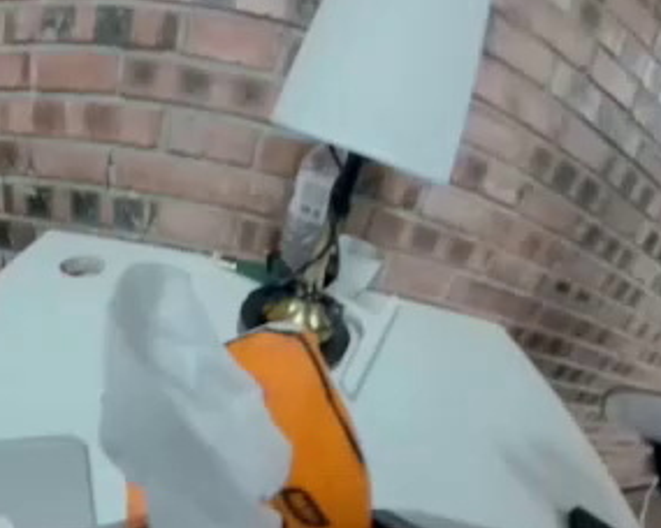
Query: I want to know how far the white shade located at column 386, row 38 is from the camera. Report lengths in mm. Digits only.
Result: 227
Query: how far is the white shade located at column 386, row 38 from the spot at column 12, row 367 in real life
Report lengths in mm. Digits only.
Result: 380
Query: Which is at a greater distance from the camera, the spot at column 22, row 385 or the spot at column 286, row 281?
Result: spot at column 286, row 281
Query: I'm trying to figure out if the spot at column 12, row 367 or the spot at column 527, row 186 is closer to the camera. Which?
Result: spot at column 12, row 367
